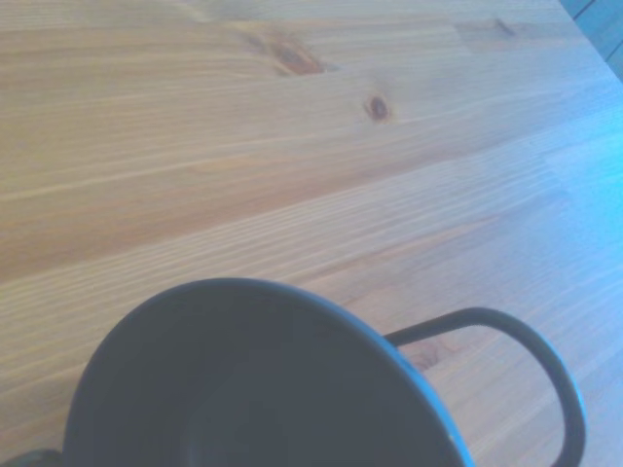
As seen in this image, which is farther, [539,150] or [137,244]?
[539,150]

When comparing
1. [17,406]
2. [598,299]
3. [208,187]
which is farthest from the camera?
[598,299]

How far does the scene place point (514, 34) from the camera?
490 mm

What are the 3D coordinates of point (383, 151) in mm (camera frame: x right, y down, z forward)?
(43, -51, 353)

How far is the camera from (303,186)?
31.3 cm

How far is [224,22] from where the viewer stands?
34.7 cm

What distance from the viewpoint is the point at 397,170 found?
35.0 cm

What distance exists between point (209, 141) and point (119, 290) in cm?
9.4

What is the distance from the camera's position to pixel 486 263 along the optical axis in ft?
1.126

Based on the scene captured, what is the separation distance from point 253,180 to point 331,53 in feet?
0.400

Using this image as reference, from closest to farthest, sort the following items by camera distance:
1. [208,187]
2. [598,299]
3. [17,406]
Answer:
1. [17,406]
2. [208,187]
3. [598,299]

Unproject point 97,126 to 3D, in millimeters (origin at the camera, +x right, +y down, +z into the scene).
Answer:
(-97, -50, 276)

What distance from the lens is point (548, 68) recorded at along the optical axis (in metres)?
0.487

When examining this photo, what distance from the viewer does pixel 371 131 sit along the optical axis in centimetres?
35.7

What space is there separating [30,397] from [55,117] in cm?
12.6

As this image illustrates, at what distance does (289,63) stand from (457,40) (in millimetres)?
159

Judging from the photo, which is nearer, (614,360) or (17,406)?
(17,406)

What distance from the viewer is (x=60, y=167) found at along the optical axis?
0.259 meters

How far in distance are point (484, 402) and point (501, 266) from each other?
0.287 ft

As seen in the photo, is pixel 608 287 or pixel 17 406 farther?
pixel 608 287

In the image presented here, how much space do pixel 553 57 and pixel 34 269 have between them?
1.434 ft

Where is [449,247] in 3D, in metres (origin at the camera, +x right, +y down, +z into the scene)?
(0.078, 0.006, 0.337)

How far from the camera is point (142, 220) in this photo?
0.863 ft
